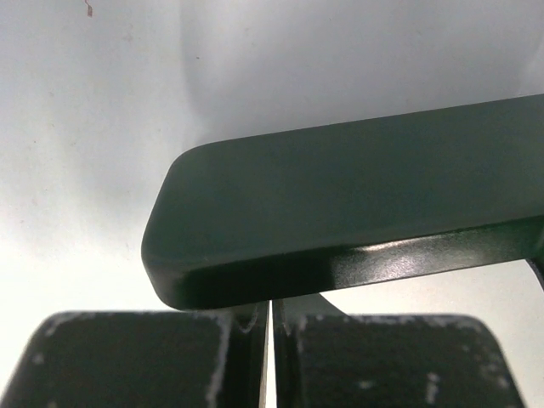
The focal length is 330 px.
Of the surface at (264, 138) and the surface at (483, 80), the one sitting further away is the surface at (483, 80).
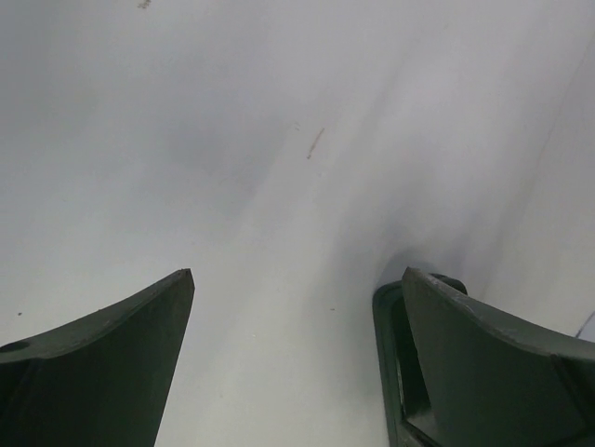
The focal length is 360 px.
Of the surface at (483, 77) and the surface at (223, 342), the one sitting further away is the surface at (483, 77).
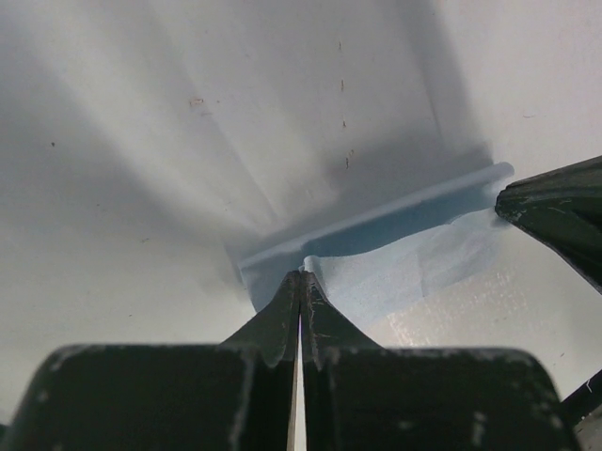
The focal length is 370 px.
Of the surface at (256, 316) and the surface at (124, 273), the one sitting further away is the surface at (124, 273).
